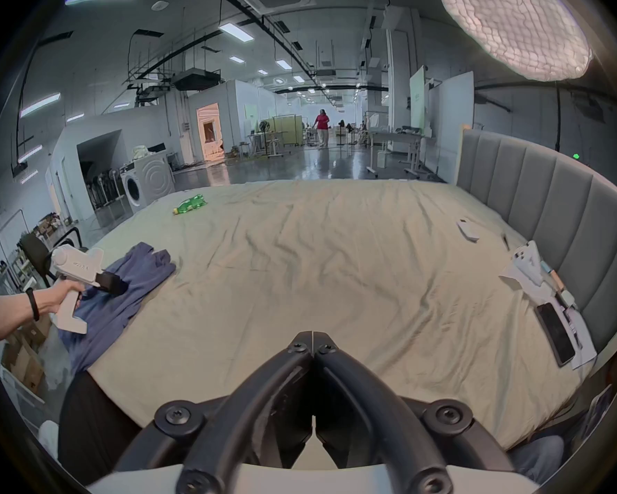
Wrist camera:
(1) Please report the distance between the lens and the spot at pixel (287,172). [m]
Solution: The spot at pixel (287,172) sits about 3.60 m away.
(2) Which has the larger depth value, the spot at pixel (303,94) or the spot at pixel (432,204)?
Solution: The spot at pixel (303,94) lies farther out.
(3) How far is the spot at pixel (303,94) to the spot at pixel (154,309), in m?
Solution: roughly 7.46 m
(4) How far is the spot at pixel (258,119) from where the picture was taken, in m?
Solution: The spot at pixel (258,119) sits about 6.06 m away.
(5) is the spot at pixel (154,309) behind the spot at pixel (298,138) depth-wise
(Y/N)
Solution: N.
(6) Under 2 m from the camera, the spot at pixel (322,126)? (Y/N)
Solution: N.
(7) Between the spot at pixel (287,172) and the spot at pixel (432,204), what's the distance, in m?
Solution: About 3.30 m, straight-line.
